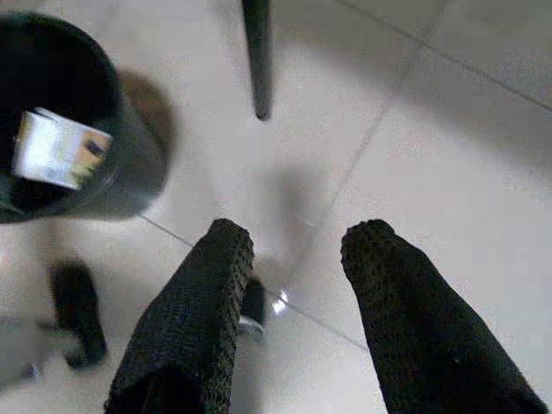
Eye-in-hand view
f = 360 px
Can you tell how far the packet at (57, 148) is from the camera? 55.5 cm
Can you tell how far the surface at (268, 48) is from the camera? 50.4 cm
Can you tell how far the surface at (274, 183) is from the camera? 64.5 cm
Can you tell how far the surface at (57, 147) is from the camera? 55.5 cm
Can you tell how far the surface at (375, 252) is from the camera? 8.4 cm
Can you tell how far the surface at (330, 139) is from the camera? 65.2 cm
